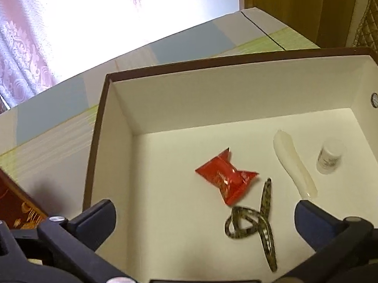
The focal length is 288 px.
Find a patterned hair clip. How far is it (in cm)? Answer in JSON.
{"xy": [256, 221], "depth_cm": 30.2}
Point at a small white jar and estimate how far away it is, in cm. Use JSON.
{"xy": [330, 155], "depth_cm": 31.2}
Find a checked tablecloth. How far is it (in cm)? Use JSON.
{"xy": [51, 119], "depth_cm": 44.6}
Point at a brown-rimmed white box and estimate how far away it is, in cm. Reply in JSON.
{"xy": [212, 111], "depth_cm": 38.6}
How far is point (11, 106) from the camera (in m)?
1.220
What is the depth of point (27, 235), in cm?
8.1
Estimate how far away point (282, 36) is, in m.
0.540
